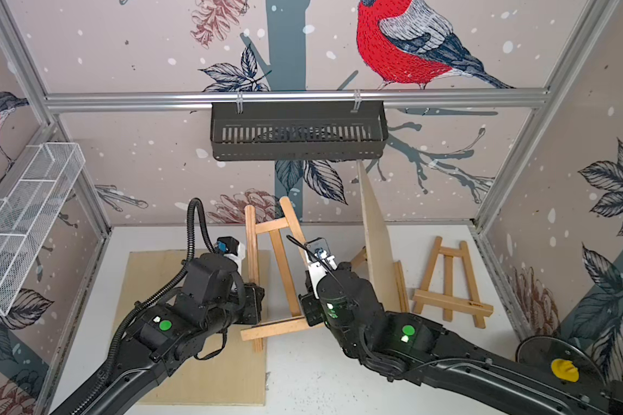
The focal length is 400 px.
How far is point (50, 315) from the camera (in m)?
0.997
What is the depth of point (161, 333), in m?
0.504
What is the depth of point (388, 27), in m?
0.855
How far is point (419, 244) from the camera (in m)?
1.159
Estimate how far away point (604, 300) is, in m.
0.777
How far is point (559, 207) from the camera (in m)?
0.926
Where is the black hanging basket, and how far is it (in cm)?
(246, 131), 107.8 cm
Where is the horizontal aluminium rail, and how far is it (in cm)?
(357, 102), 91.7 cm
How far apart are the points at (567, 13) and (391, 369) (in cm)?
85.9
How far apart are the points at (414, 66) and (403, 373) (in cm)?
74.0
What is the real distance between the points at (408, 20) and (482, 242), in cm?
70.0
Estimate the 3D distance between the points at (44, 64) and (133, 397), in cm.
82.0
